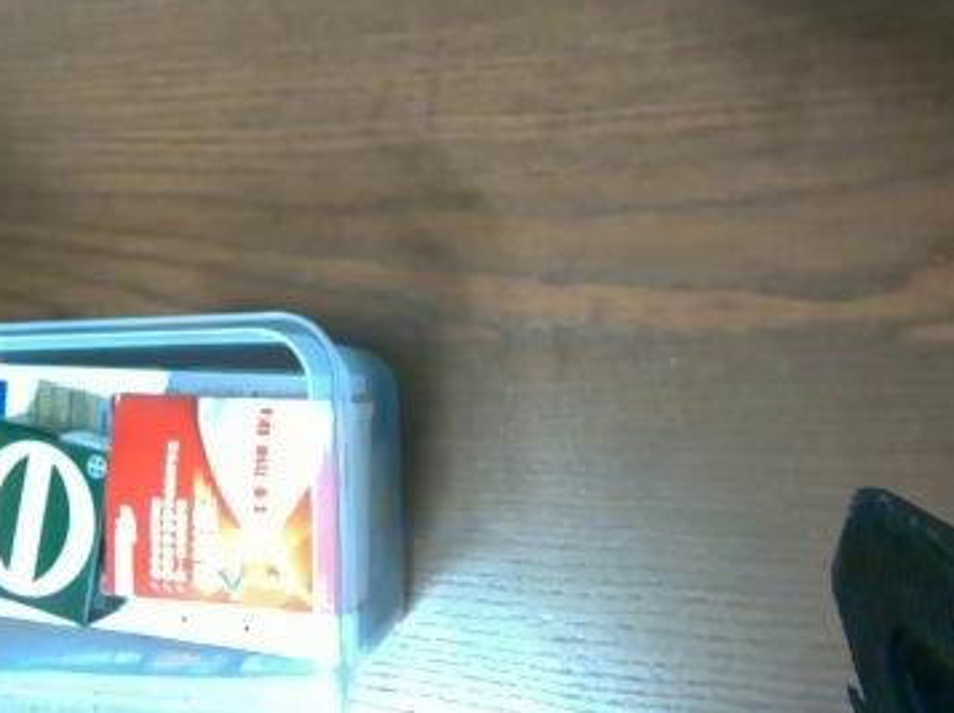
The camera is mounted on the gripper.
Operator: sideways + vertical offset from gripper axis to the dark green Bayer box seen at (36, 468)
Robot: To center the dark green Bayer box seen at (36, 468) on the tool axis, the gripper moves 13.9 cm left and 14.0 cm down.
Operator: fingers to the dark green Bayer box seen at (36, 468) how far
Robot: About 26.9 cm from the dark green Bayer box seen at (36, 468).
